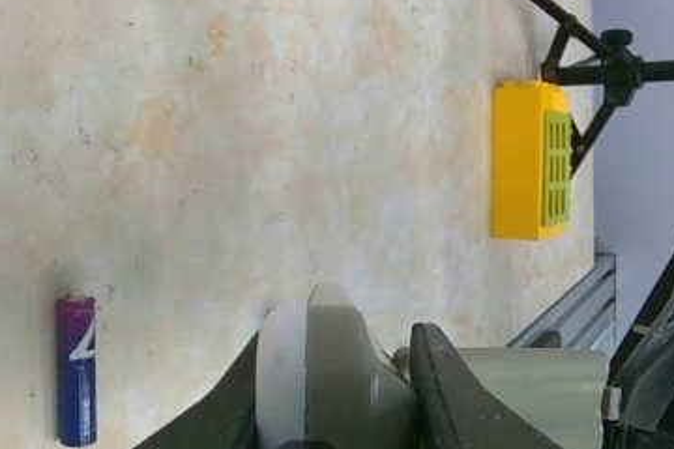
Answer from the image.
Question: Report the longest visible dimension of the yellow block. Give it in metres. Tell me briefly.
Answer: Approximately 0.099 m.

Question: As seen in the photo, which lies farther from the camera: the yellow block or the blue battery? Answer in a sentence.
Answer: It would be the yellow block.

